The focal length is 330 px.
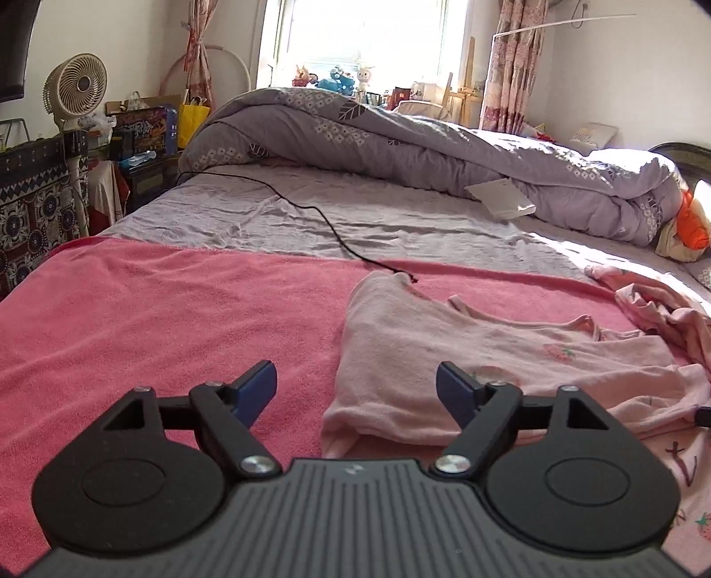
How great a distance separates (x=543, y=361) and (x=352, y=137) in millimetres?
748

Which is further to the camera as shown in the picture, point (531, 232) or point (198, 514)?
point (531, 232)

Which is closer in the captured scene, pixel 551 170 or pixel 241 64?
pixel 551 170

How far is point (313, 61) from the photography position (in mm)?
2436

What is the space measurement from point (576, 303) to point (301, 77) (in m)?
2.831

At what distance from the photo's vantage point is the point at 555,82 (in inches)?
72.70

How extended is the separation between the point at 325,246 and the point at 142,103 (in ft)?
6.200

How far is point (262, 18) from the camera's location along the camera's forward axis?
1673 millimetres

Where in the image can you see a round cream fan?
(75, 89)

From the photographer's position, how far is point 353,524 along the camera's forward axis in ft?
0.146

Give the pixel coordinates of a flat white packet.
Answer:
[499, 198]

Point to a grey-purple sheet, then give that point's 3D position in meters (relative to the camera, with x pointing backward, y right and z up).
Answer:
[311,217], at (-0.512, -0.073, 0.113)

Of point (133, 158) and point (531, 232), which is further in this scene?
point (133, 158)

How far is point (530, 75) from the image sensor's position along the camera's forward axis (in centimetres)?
172.0

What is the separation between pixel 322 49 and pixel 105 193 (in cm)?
227.6

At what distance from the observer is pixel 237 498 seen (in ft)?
0.159

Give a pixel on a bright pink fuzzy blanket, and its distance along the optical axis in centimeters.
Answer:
(155, 320), 23.1 centimeters

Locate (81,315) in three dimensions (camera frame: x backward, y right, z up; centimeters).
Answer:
(-21.1, -23.6, -2.2)

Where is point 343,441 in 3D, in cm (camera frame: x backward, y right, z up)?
(-15.5, -0.7, -7.7)

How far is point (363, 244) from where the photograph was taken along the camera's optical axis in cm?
44.4

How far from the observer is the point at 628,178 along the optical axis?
793 mm
